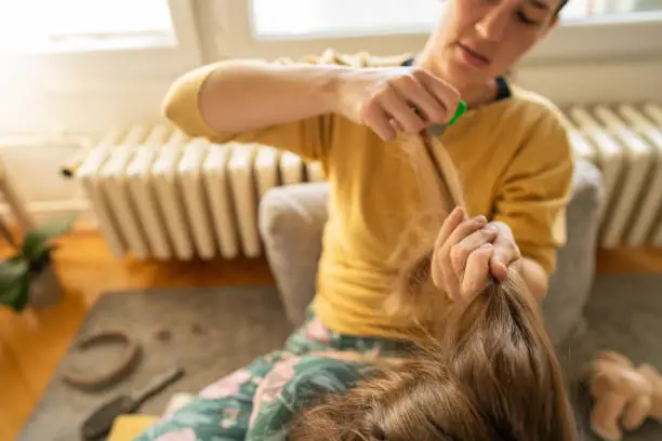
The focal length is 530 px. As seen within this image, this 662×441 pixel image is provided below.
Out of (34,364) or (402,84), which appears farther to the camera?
(34,364)

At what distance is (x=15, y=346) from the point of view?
1448 mm

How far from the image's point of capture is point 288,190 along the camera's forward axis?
1.10 metres

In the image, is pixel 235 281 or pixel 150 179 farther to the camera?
pixel 235 281

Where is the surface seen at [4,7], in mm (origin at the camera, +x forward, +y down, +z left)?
(1348, -538, 822)

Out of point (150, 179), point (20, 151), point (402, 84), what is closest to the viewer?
point (402, 84)

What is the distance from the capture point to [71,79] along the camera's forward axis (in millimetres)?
1422

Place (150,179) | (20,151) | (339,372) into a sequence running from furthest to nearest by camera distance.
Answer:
(20,151)
(150,179)
(339,372)

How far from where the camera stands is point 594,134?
133 centimetres

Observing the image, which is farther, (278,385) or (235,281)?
(235,281)

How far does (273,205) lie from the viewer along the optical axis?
107cm

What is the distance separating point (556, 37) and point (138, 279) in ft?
4.40

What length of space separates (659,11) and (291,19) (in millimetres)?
916

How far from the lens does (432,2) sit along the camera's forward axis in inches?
53.0

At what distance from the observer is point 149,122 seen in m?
1.51

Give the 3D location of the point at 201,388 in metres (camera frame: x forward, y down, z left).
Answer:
(1.31, 0.41, 0.32)

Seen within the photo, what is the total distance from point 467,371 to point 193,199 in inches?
41.1

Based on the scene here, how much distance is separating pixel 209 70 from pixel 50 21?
0.89 metres

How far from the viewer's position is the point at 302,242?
3.53 feet

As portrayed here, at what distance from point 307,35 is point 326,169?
60cm

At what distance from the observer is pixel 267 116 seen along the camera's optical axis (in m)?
0.77

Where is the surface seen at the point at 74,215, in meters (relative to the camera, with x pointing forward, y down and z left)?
(1.56, -0.01, 0.75)

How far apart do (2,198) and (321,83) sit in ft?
4.27
